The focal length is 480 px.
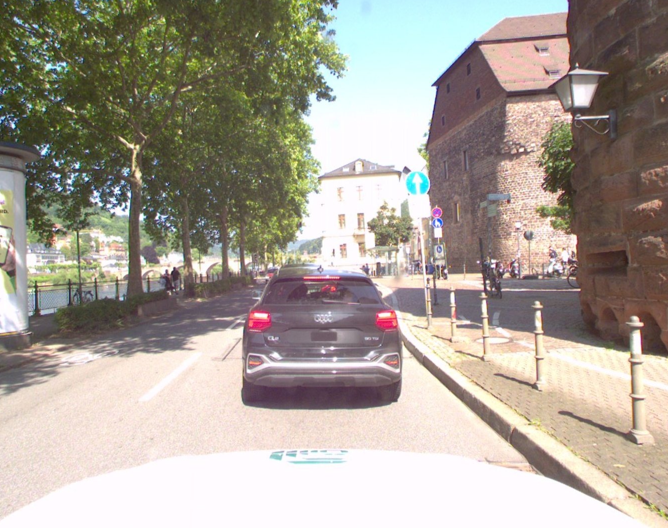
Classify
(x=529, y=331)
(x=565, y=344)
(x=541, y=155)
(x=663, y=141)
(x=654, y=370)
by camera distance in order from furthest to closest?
(x=541, y=155), (x=529, y=331), (x=565, y=344), (x=663, y=141), (x=654, y=370)

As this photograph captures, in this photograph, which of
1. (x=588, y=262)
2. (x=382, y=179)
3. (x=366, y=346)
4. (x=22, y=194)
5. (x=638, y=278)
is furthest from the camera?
(x=382, y=179)

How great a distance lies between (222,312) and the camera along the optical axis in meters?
16.9

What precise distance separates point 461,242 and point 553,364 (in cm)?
4363

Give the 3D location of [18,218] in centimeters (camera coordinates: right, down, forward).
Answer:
(-681, -96, 995)

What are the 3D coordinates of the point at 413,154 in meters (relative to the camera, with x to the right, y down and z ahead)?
(1.78, -2.47, 11.30)

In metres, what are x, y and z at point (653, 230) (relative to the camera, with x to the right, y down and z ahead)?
(3.94, -0.41, 6.32)

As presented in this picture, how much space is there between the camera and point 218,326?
12298mm

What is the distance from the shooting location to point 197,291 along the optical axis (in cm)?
2643

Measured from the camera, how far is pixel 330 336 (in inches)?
199

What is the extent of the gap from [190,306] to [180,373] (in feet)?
49.5

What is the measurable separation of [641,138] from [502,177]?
36.2 meters

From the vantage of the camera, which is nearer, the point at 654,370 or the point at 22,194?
the point at 654,370

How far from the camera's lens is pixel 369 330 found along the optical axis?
5081mm

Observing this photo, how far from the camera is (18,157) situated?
33.4 feet

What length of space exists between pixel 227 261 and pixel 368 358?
35.3m

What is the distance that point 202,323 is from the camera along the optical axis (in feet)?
44.2

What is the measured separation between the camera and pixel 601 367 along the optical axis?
5836mm

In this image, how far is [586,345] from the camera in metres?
7.25

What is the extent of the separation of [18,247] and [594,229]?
430 inches

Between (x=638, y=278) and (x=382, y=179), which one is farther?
(x=382, y=179)

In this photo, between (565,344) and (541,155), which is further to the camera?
(541,155)

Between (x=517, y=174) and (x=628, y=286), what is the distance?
3562 cm
